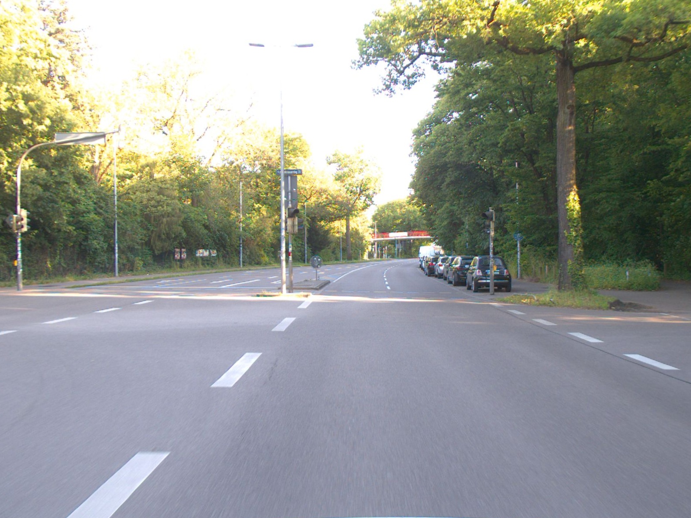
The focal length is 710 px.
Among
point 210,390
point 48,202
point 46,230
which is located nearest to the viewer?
point 210,390

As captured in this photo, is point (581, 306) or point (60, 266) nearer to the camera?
point (581, 306)

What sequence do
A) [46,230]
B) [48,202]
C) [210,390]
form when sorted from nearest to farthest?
[210,390], [48,202], [46,230]

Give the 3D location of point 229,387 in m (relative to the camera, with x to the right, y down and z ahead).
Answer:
(-1.35, 1.43, 8.31)

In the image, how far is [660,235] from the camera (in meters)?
43.6

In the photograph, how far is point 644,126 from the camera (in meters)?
37.7

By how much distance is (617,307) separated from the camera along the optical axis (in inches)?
801

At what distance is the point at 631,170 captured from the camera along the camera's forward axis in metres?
41.9

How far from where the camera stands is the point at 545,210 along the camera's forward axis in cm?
3846

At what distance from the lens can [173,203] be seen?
52.5 m

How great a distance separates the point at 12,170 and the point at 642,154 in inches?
1301

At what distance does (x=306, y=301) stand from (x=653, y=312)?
33.7 feet

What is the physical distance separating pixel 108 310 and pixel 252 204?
6039 cm

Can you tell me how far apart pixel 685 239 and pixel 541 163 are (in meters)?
10.5

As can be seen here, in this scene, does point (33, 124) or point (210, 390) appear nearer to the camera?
point (210, 390)

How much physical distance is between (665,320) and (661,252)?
30.0 meters

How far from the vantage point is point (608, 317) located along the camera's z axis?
17.0 metres

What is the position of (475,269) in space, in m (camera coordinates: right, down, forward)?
(5.57, 0.45, 30.21)

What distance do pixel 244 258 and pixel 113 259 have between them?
30.7m

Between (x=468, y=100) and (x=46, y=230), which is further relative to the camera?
(x=46, y=230)

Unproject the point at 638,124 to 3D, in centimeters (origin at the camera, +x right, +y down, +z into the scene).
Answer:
(1599, -699, 3805)

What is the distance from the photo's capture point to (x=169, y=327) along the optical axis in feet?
48.2

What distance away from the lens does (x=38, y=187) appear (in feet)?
107
